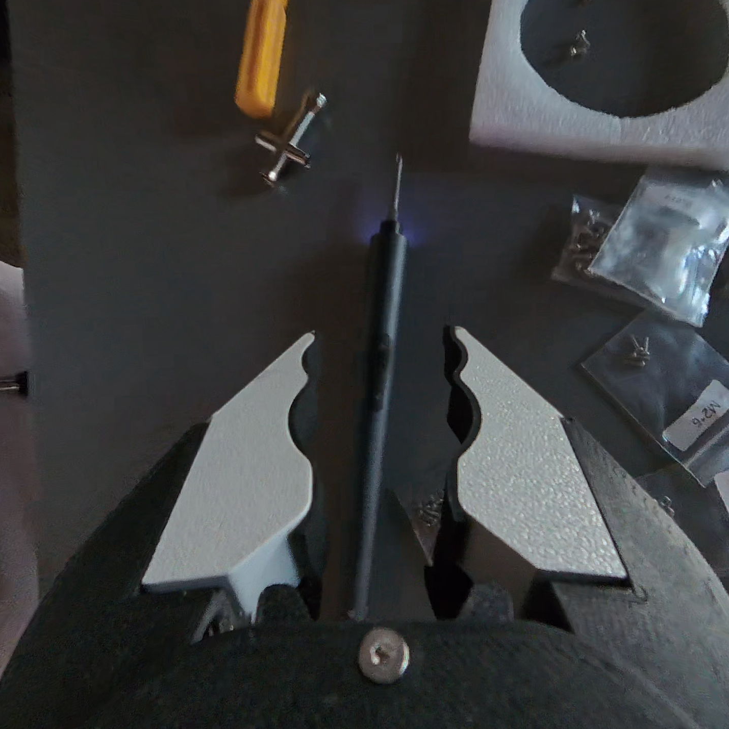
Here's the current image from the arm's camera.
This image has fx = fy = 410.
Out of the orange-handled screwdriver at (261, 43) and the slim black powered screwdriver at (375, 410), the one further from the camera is the orange-handled screwdriver.
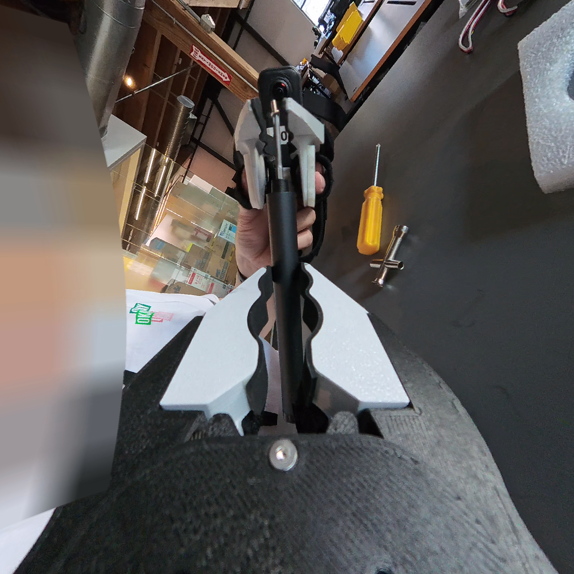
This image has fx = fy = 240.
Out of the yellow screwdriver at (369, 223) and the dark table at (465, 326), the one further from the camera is the yellow screwdriver.
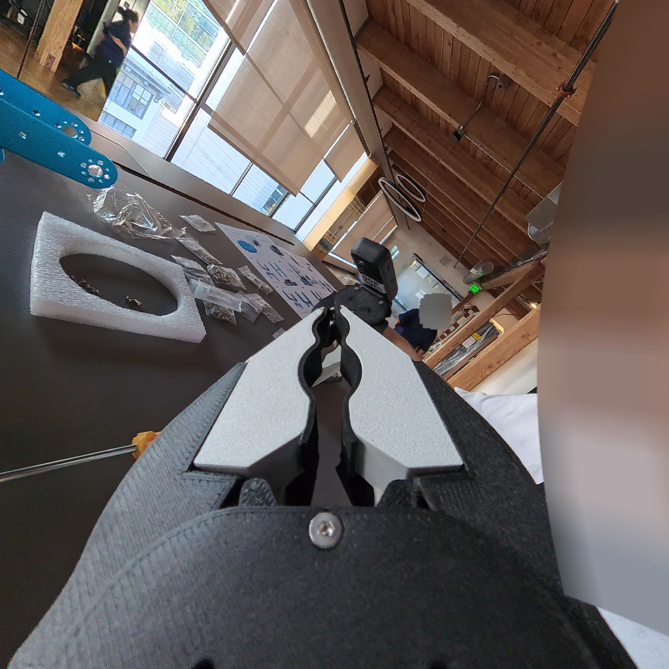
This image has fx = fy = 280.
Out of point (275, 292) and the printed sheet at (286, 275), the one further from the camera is the printed sheet at (286, 275).
